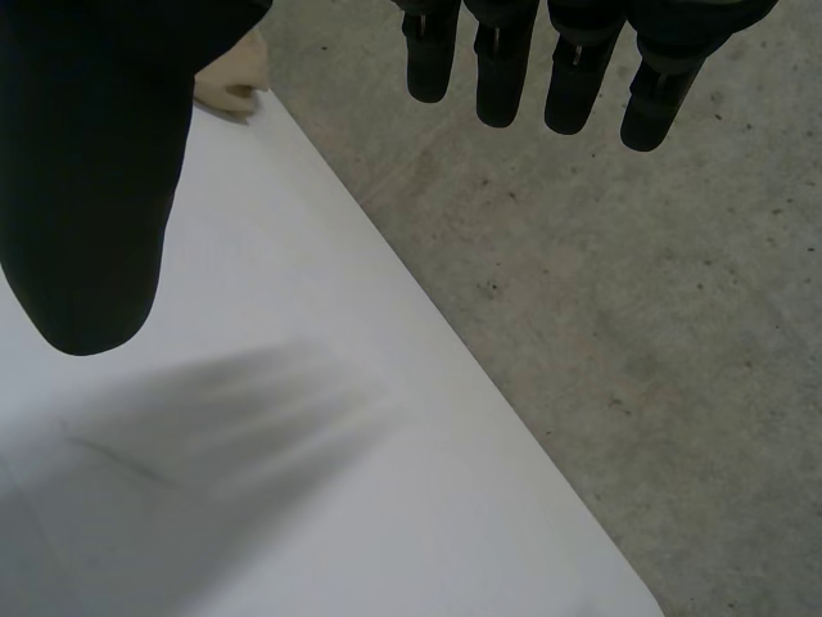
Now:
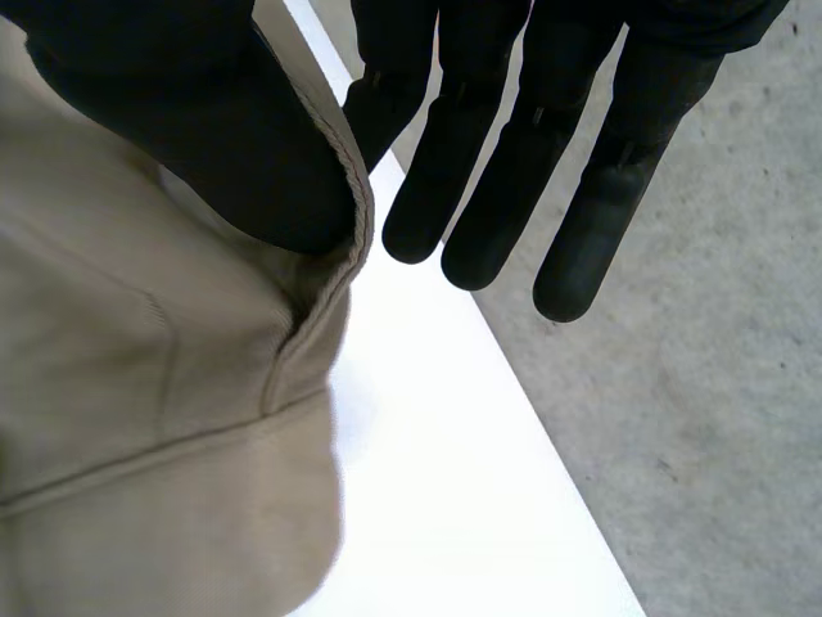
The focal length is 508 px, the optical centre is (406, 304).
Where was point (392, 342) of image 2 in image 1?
[351, 298]
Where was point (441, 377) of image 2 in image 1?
[401, 335]
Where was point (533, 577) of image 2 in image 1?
[525, 514]
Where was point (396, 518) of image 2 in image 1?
[392, 446]
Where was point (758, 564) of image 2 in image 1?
[712, 476]
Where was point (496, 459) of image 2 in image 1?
[466, 411]
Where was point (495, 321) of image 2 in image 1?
[437, 296]
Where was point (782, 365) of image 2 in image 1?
[700, 286]
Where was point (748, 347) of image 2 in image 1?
[669, 276]
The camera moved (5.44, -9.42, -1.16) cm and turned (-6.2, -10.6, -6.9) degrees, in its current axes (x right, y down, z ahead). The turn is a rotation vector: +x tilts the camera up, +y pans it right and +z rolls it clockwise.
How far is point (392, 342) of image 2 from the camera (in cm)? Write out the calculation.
Match in image 1: (351, 298)
Lens distortion: small
Without the rotation = (351, 298) rotated by (6.2, 10.6, 6.9) degrees = (450, 242)
Shift in y = 242 − 342 = -100 px
Pixels from centre = 242 − 304 = -62 px
Depth = (focal length × move down − pixels from centre × move ahead) ÷ shift = (508 × (-9.42) − (-62) × (-1.16)) ÷ (-100) = (-4785.36 − 71.92) ÷ (-100) = -4857.28 ÷ (-100) = 48.6 cm
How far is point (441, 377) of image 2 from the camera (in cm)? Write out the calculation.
Match in image 1: (401, 335)
Lens distortion: small
Without the rotation = (401, 335) rotated by (6.2, 10.6, 6.9) degrees = (495, 285)
Shift in y = 285 − 377 = -92 px
Pixels from centre = 285 − 304 = -19 px
Depth = (focal length × move down − pixels from centre × move ahead) ÷ shift = (508 × (-9.42) − (-19) × (-1.16)) ÷ (-92) = (-4785.36 − 22.04) ÷ (-92) = -4807.4 ÷ (-92) = 52.3 cm
